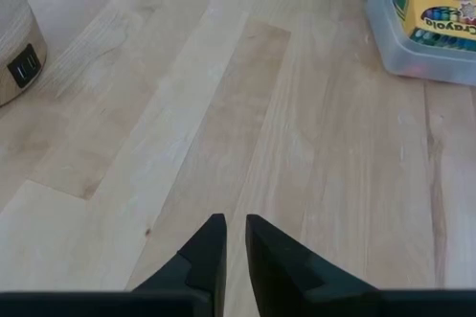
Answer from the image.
In 3D, how far are the fingertips from the crayon box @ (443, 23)? Reply in plain English.

Around 0.306 meters, I'd say.

